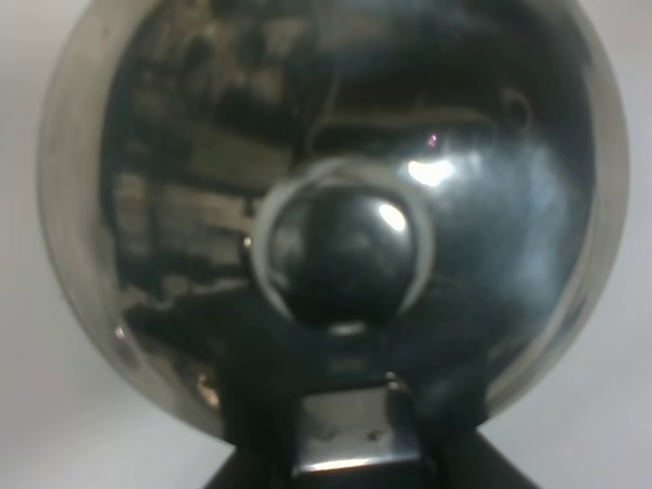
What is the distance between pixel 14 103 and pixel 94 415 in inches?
4.98

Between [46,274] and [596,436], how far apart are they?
24.3 centimetres

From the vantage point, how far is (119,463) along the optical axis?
26.4 cm

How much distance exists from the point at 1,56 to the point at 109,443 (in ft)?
0.526

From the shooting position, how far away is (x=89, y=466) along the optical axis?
0.817 ft

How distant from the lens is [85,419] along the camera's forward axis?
0.236 metres

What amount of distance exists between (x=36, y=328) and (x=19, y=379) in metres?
0.018

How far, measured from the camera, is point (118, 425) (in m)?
0.253

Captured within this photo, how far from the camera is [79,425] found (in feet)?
0.769

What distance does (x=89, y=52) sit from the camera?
17.0 cm

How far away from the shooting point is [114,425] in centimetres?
25.1

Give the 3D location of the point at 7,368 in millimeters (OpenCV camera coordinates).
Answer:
(-101, 38, 197)

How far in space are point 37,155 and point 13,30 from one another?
35 mm

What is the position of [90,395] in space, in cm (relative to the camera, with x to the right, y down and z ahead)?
(-8.8, 5.6, 23.3)

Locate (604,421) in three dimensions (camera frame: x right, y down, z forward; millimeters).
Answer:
(126, 80, 286)

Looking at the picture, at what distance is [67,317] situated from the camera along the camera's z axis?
20.8 centimetres

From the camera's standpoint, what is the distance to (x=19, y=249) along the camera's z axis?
18.2 cm

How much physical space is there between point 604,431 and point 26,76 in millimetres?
271
